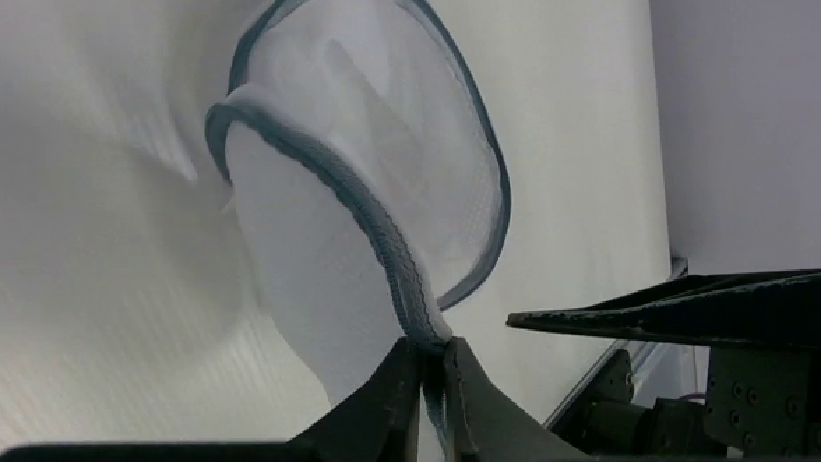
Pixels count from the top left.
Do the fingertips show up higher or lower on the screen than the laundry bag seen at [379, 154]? lower
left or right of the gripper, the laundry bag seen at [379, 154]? left
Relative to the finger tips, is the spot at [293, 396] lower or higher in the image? lower
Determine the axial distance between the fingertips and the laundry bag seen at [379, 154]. 7.6 in
